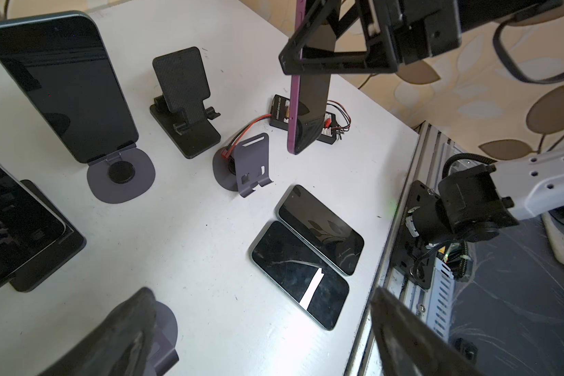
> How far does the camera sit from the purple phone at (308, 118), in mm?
219
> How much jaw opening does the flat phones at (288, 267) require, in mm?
68
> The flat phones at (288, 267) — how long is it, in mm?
150
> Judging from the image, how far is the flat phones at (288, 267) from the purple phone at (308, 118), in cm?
20.8
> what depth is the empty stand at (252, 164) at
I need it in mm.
335
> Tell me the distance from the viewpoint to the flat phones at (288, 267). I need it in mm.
329
